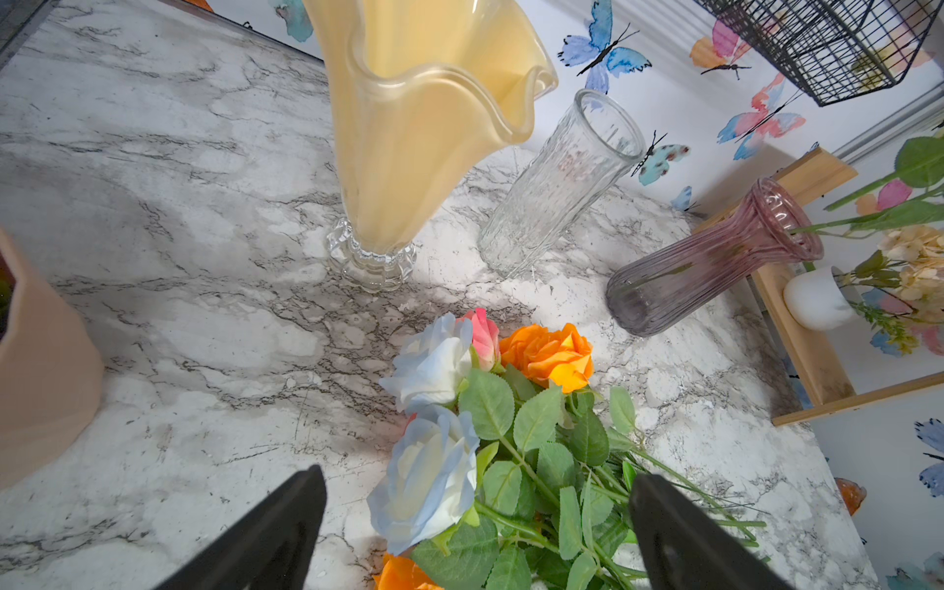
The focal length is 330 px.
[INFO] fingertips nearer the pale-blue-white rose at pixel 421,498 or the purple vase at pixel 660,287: The pale-blue-white rose
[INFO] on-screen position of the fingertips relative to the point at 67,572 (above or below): Above
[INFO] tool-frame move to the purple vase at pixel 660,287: 230 mm to the right; 85 mm down; 313 mm forward
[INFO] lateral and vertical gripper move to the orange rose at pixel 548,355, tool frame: 63 mm to the right; 81 mm down
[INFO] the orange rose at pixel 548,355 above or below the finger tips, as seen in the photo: Above
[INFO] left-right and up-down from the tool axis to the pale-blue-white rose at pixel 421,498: 29 mm to the left; 78 mm down
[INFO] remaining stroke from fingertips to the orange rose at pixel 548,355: 174 mm
